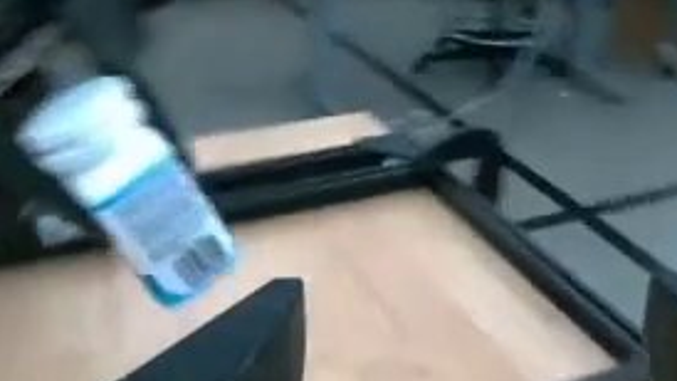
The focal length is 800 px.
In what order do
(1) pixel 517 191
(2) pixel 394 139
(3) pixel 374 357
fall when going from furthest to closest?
(1) pixel 517 191 > (2) pixel 394 139 > (3) pixel 374 357

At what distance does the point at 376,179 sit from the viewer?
726 millimetres

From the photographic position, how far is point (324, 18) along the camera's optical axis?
10.324 feet

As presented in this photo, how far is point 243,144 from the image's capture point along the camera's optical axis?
801 millimetres

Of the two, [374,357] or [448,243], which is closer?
[374,357]

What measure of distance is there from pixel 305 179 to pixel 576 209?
1841mm

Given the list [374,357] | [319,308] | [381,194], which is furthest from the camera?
[381,194]

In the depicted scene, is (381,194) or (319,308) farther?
(381,194)

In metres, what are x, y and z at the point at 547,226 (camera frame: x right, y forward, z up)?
(0.615, 2.318, -0.104)

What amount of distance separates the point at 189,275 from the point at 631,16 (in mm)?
3666

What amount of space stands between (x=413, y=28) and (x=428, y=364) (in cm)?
352.3

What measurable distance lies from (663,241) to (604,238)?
0.171 m

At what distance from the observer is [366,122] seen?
0.853m

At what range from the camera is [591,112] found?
3072mm

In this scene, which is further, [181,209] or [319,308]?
[319,308]

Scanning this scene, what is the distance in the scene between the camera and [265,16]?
4.068 meters

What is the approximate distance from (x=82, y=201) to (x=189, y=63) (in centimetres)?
321.8

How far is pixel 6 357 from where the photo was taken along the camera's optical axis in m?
0.534

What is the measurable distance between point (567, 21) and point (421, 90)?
779 millimetres

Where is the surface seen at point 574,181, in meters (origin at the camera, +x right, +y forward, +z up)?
(0.770, 2.560, 0.029)

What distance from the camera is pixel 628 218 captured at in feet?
7.734

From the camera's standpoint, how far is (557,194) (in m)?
2.480

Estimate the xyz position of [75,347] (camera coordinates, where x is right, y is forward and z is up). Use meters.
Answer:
(-0.171, 0.541, -0.103)
